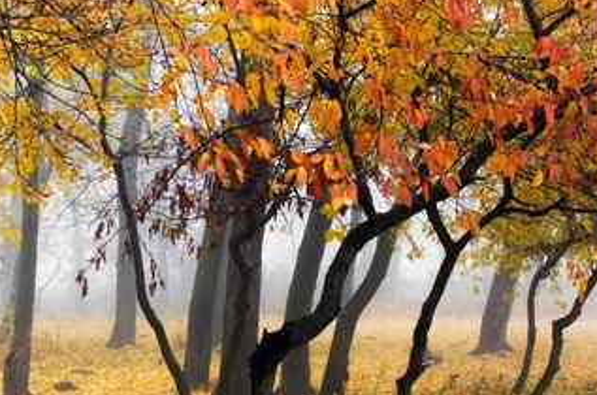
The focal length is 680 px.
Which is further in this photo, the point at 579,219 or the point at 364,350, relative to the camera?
the point at 364,350

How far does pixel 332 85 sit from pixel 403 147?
1.82 meters

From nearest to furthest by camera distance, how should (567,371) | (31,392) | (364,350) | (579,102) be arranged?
(579,102)
(31,392)
(567,371)
(364,350)

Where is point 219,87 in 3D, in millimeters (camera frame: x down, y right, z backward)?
(-566, -416, -3548)

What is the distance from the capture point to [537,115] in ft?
17.7

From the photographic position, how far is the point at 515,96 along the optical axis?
5.16m

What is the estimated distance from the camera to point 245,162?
595 centimetres

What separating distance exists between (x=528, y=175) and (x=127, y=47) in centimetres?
373

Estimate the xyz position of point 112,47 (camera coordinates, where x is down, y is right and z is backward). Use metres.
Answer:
(-1.33, -1.66, -6.01)

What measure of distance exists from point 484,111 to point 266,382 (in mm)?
2381

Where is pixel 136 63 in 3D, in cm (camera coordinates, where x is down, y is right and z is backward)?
(-122, -148, -616)

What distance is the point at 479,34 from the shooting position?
21.1 feet

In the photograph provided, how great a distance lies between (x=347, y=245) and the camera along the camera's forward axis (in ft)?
17.5

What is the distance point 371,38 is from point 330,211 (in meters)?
1.38

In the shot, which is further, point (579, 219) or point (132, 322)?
point (132, 322)

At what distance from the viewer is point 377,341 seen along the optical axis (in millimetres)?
19989

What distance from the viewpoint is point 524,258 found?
38.7 ft

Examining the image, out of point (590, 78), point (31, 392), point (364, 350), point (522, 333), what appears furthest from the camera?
point (522, 333)

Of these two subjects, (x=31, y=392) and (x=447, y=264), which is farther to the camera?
(x=31, y=392)

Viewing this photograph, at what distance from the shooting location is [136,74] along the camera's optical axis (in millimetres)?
8251

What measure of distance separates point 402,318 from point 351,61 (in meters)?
26.4

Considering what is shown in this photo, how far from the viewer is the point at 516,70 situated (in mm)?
5799

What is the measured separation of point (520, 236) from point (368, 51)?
19.1 feet
